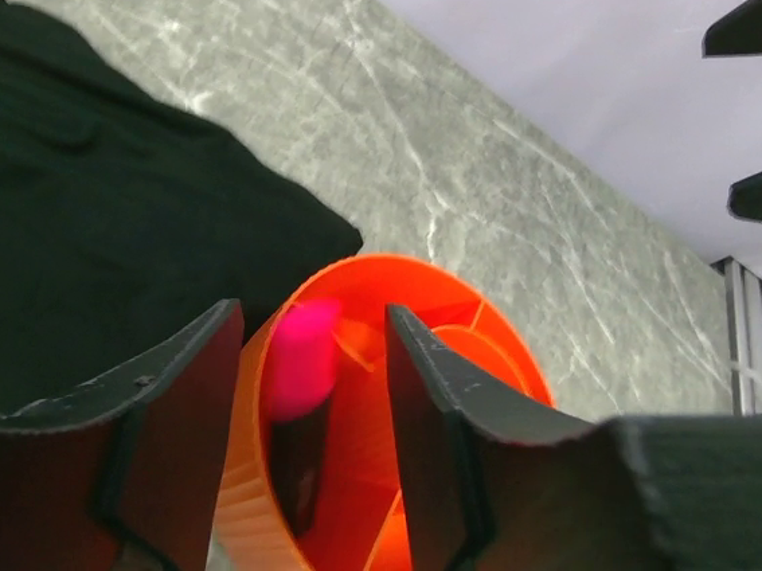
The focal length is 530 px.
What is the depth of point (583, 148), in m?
0.540
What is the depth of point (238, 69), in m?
0.387
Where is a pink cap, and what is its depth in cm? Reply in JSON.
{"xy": [301, 356], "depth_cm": 18.5}
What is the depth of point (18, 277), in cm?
23.8
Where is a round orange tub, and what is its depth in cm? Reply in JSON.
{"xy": [358, 534], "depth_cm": 17.5}
